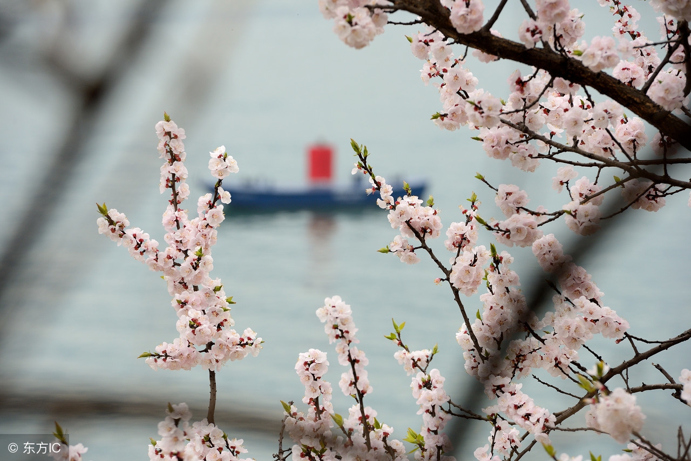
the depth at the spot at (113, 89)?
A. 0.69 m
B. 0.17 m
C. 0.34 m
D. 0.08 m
A
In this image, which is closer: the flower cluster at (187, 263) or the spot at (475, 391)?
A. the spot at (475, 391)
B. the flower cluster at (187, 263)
A
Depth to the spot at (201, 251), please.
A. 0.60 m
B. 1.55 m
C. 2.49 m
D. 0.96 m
B
